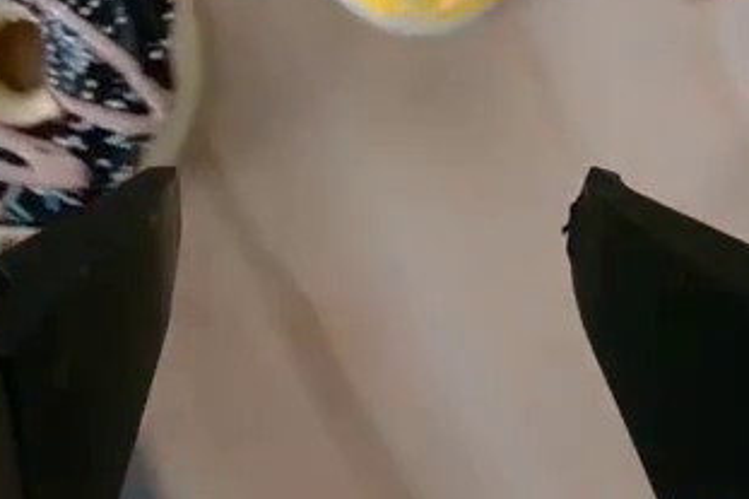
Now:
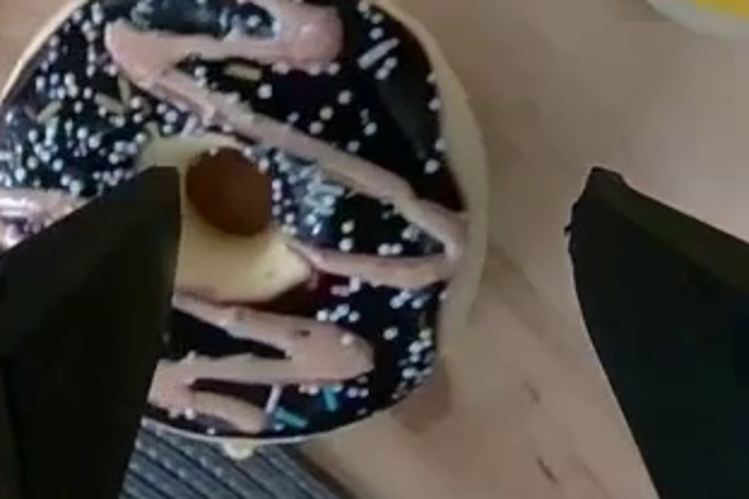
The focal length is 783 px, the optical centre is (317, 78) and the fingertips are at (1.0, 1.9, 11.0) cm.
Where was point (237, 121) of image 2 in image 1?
out of view
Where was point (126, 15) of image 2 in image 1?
out of view
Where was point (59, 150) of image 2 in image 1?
out of view
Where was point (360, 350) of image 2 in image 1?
[79, 170]
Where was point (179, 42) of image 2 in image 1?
out of view
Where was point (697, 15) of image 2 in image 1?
[350, 1]
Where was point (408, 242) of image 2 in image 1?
[128, 102]
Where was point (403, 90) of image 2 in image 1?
[150, 1]
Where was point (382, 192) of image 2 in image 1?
[119, 65]
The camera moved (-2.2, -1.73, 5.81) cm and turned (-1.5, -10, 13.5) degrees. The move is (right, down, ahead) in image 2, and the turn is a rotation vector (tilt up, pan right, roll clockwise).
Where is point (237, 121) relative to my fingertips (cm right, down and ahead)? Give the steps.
Same point in image 1: out of view, so can't triangulate
Estimated depth ≈ 11.4 cm
Right of the camera = (x - centre x) × depth / focal length = (237 - 317) × 11.4 / 783 = -1.2 cm
Down from the camera = (y - centre y) × depth / focal length = (121 - 78) × 11.4 / 783 = 0.6 cm
From the fingertips = (right, down, depth) - fingertips = (-1.2, 0.6, 11.4) - (1.0, 1.9, 11.0) = (-2.2, -1.3, 0.4) cm
If I closed now, would that point be between the fingertips? maybe
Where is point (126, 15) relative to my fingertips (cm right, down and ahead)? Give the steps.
Same point in image 1: out of view, so can't triangulate
Estimated depth ≈ 11.3 cm
Right of the camera = (x - centre x) × depth / focal length = (126 - 317) × 11.3 / 783 = -2.8 cm
Down from the camera = (y - centre y) × depth / focal length = (15 - 78) × 11.3 / 783 = -0.9 cm
From the fingertips = (right, down, depth) - fingertips = (-2.8, -0.9, 11.3) - (1.0, 1.9, 11.0) = (-3.8, -2.8, 0.3) cm
If I closed now, would that point be between the fingertips? no
